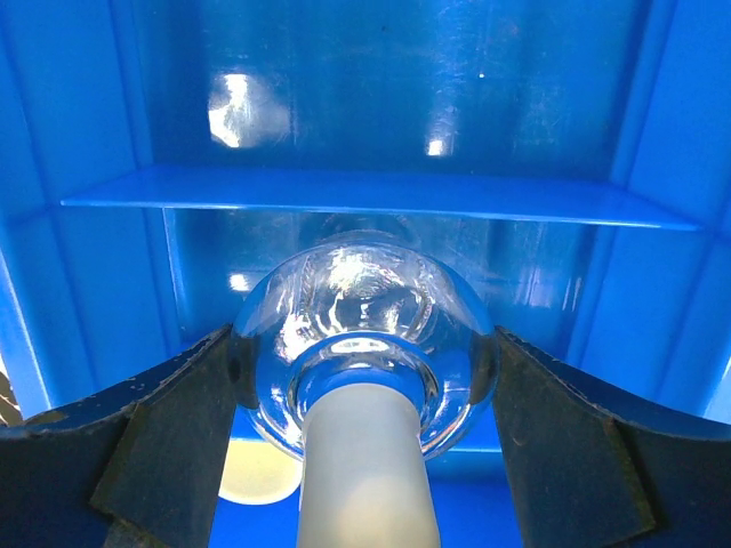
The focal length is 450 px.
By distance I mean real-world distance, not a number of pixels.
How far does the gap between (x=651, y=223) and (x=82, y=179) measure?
165mm

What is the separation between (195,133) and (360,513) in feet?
0.493

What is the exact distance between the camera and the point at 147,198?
0.131 m

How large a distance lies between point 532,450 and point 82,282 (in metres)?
0.133

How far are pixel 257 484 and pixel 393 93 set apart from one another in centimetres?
16.9

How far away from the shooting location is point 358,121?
169mm

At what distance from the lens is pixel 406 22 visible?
156mm

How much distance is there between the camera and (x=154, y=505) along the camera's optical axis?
0.083 meters

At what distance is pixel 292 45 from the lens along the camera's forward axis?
0.522 feet

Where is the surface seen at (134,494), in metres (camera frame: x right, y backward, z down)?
(-0.041, -0.076, 0.037)

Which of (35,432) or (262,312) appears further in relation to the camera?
(262,312)

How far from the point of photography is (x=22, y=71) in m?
0.107

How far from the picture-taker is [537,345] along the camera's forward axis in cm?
20.5

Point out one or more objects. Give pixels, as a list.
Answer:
- clear round glass flask (366, 291)

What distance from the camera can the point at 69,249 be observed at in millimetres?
126

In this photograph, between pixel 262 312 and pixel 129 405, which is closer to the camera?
pixel 129 405

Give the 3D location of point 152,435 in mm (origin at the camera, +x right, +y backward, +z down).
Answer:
(-40, -82, 29)

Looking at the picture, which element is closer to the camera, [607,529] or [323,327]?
[607,529]
